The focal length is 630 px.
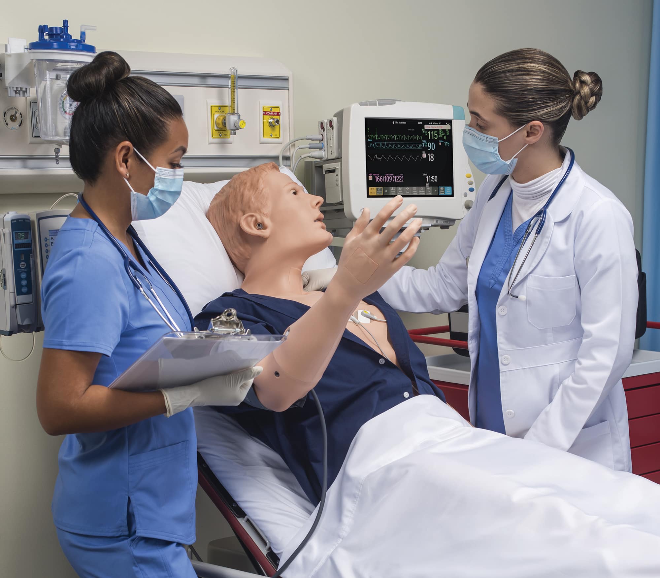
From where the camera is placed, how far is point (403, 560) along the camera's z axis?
119 cm

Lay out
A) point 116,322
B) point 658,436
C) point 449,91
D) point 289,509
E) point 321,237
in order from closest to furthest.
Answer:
point 116,322, point 289,509, point 321,237, point 658,436, point 449,91

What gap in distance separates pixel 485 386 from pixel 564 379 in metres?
0.24

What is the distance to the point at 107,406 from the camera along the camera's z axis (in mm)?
1033

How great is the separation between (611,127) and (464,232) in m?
1.83

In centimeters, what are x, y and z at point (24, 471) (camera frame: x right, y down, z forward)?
(-103, 61, 212)

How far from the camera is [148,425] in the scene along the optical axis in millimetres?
1166

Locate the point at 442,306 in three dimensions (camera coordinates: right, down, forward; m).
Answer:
(0.38, 0.06, 2.11)

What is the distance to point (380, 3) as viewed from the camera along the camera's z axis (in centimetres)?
266

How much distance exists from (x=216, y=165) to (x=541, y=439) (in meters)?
1.46

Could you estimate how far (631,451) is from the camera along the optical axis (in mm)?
2186

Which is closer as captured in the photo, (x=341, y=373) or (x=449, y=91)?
(x=341, y=373)

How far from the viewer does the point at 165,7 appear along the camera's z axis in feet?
7.35

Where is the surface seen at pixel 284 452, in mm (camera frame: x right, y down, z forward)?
(-114, 410, 1575)

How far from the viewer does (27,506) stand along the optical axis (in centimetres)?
213

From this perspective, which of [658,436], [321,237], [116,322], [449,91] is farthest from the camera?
[449,91]

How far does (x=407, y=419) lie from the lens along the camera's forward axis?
144 centimetres

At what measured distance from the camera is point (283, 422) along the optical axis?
1.59 m

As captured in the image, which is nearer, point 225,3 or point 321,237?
point 321,237

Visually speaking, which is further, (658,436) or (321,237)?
(658,436)

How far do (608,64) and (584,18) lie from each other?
10.8 inches

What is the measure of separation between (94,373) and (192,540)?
0.40m

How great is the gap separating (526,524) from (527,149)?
3.38 feet
